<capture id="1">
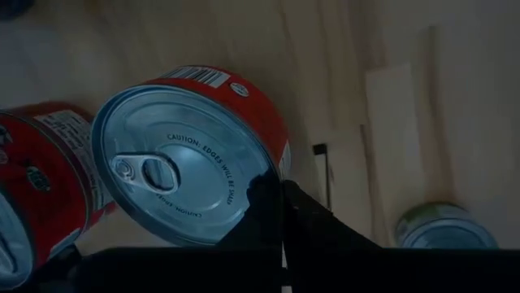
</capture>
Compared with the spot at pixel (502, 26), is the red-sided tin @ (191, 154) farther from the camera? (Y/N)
N.

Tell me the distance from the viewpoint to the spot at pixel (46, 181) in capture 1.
~119 mm.

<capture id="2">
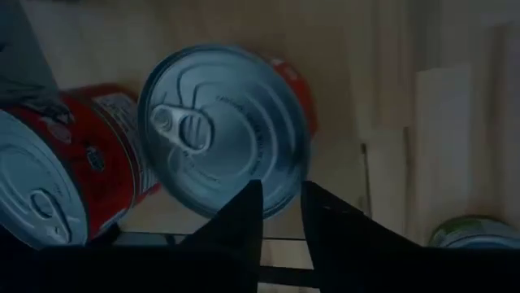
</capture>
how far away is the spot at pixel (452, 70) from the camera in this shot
~226 mm.

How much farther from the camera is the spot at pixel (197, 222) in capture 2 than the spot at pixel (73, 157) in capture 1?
55 mm.

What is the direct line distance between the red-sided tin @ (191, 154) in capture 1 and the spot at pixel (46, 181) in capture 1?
~73 mm.

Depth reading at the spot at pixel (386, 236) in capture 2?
~64 mm.

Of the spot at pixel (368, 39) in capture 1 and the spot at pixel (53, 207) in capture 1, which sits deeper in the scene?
The spot at pixel (368, 39) in capture 1.

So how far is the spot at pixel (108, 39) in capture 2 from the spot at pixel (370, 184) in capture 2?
~269 mm.

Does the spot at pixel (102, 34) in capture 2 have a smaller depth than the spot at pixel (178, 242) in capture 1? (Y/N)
N.

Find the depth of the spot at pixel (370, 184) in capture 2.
~287 mm.

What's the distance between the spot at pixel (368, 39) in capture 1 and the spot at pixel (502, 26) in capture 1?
~104 mm.

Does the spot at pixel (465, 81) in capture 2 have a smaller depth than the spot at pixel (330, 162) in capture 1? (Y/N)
Y.

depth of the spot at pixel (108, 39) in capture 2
~158 mm.

